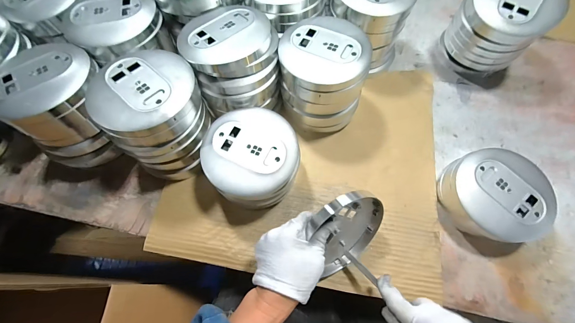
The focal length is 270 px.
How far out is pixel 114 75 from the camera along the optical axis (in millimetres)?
346

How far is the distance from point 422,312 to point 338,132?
30.0cm

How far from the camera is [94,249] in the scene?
28.87 inches

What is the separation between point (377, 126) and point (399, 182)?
110 mm

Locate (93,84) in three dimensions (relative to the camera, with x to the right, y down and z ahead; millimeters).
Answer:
(-256, -101, 351)

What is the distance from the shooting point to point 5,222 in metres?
0.888

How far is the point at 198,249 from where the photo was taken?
407 mm

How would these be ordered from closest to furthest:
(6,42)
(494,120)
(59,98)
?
(59,98) < (6,42) < (494,120)

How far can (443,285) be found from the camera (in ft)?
1.275

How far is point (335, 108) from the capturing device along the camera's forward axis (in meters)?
0.435

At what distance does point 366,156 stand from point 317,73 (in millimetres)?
172

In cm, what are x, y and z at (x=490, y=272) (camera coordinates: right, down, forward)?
(30.0, 16.4, 39.3)

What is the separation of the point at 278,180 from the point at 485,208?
11.47 inches

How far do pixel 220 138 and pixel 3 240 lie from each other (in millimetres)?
1032

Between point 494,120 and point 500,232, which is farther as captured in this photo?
point 494,120

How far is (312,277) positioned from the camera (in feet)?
0.975

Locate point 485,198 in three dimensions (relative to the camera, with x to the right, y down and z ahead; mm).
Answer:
(278, 51, 372)

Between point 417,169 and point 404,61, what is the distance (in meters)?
0.247

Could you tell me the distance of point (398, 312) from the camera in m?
0.299

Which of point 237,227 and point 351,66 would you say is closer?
point 351,66

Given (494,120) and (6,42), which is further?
(494,120)

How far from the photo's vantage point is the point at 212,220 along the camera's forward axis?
42.5 cm

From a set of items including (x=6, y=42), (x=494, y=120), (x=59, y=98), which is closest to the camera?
(x=59, y=98)
